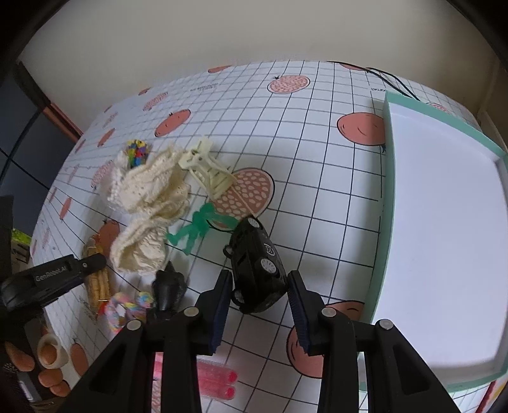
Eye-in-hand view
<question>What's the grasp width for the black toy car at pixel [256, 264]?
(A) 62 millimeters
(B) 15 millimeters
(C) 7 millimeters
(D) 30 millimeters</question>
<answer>D</answer>
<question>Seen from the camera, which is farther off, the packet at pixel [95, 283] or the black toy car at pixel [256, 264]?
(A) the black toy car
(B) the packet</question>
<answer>B</answer>
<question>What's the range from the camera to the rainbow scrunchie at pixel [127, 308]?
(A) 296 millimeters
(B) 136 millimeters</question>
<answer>B</answer>
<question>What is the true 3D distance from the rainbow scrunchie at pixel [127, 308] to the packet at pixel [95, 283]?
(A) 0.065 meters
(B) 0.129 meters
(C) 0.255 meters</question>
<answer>A</answer>
